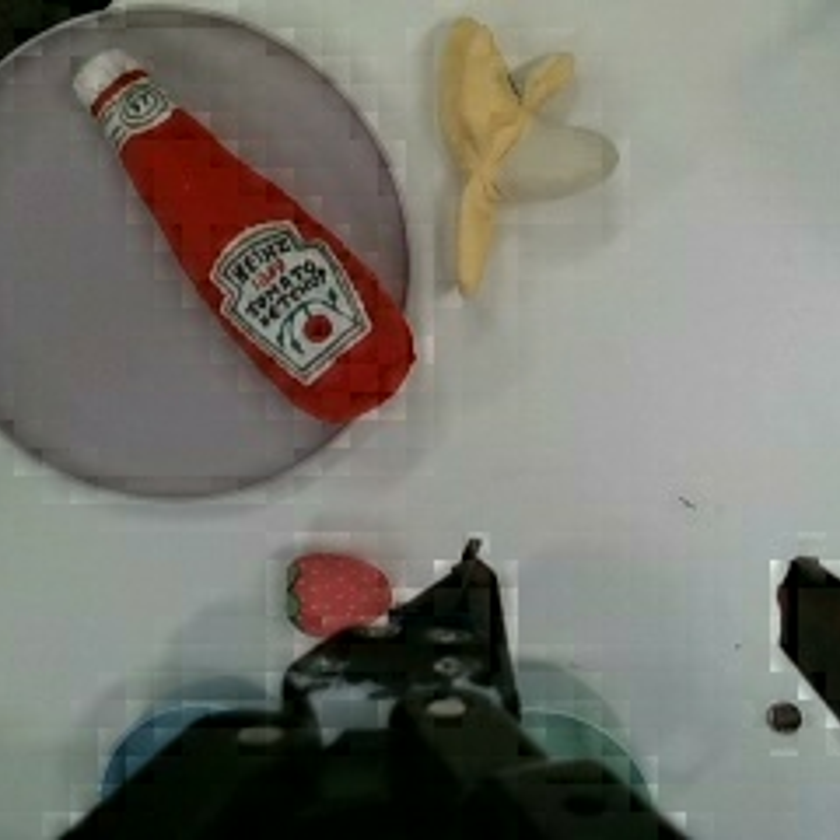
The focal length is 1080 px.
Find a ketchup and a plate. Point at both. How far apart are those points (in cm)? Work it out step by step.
Ketchup: pixel (257, 292), depth ~ 49.2 cm
Plate: pixel (29, 351), depth ~ 55.8 cm
Gap in the image plane ~ 13.0 cm
Depth gap = 55.8 - 49.2 = 6.6 cm
Total distance = sqrt(gap in the image plane**2 + depth gap**2) = sqrt(13.0**2 + 6.6**2) = 14.6 cm
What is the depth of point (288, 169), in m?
0.570
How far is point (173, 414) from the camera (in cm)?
56.6
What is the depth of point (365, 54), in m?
0.583
